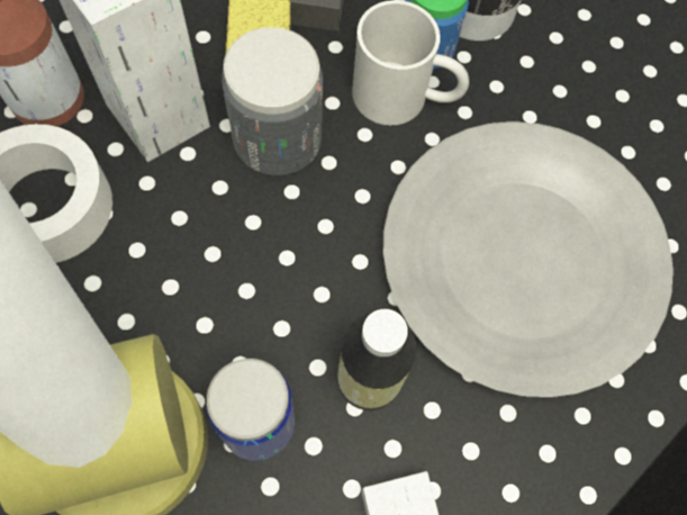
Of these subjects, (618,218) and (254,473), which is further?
(618,218)

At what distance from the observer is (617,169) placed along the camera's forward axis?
2.394 feet

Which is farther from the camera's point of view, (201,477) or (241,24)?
(241,24)

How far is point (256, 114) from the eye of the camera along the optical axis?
2.102 ft

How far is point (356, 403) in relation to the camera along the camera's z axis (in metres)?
0.641

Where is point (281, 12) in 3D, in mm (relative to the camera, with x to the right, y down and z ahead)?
(-60, -237, 755)

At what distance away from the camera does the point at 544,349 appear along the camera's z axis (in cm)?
67.9

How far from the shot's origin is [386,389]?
580 mm

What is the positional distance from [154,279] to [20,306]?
354 mm

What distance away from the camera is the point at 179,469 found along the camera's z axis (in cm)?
52.3

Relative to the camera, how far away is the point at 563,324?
2.268 feet

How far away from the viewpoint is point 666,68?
31.59 inches

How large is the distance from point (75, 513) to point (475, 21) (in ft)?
1.882

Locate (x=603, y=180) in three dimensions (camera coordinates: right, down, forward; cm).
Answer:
(25.1, -7.4, 73.2)

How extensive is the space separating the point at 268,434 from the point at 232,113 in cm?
27.4

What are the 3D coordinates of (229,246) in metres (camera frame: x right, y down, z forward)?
(-0.103, -0.010, 0.710)

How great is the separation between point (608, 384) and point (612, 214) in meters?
0.163

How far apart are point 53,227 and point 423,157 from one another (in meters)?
0.329

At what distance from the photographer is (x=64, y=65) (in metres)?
0.702

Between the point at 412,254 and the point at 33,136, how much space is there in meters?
0.345
